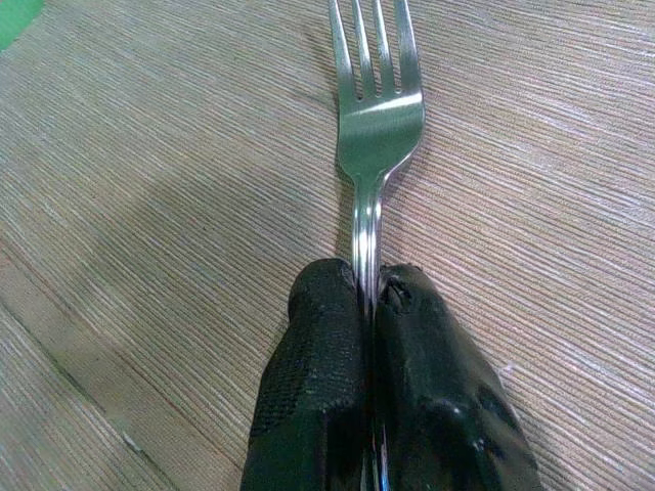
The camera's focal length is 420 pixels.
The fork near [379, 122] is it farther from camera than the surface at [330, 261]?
yes
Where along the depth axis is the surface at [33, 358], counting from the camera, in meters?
0.129m
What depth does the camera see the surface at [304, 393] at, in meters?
0.061m
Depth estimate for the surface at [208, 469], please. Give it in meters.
0.104m
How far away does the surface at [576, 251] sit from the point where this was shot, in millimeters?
103mm
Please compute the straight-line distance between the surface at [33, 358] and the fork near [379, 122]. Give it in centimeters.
12.8cm
